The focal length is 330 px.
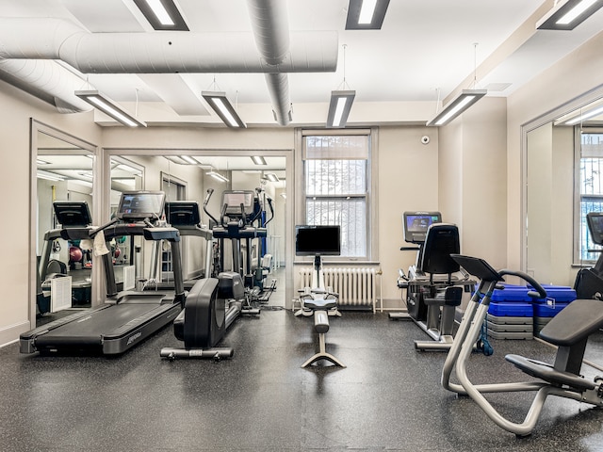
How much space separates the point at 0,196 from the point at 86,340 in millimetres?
2058

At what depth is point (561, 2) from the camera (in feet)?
8.30

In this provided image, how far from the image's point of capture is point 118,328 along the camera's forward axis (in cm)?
383

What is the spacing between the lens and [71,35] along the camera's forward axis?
299cm

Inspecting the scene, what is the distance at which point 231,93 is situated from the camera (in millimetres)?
5250

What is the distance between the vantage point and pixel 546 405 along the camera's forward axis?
2619mm

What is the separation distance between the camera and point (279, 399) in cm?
270

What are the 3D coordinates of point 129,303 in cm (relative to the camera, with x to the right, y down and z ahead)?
(-259, 117, 505)

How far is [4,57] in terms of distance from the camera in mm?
3109

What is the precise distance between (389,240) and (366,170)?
51.4 inches

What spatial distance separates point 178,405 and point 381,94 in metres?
4.94

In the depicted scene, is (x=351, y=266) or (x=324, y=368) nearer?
(x=324, y=368)

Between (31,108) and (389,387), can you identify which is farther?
(31,108)

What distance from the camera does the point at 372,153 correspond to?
5.86 meters

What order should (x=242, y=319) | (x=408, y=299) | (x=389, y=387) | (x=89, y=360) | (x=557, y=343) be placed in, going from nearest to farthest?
(x=557, y=343), (x=389, y=387), (x=89, y=360), (x=408, y=299), (x=242, y=319)

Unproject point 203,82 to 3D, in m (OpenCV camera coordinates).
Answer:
(-1.40, -2.06, 4.81)

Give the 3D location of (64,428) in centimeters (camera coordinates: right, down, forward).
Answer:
(-163, 140, 231)

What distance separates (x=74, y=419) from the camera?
7.93 ft

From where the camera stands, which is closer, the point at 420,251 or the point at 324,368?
the point at 324,368

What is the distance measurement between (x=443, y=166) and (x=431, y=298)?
275cm

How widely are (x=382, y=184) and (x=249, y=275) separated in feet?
9.14

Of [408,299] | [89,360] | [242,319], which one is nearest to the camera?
[89,360]

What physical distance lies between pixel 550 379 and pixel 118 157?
663cm
